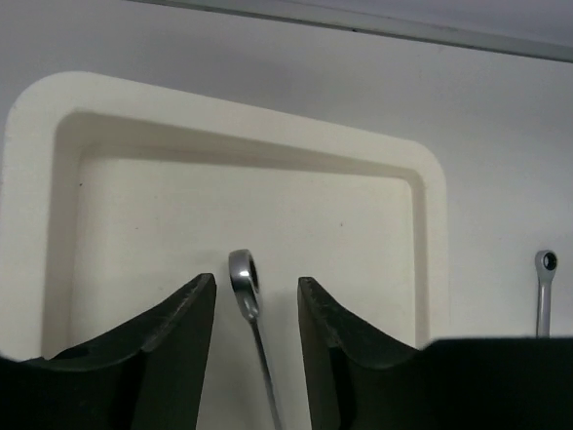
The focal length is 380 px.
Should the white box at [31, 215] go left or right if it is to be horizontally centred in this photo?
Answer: Right
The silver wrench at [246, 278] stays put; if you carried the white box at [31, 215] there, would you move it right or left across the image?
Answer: Right
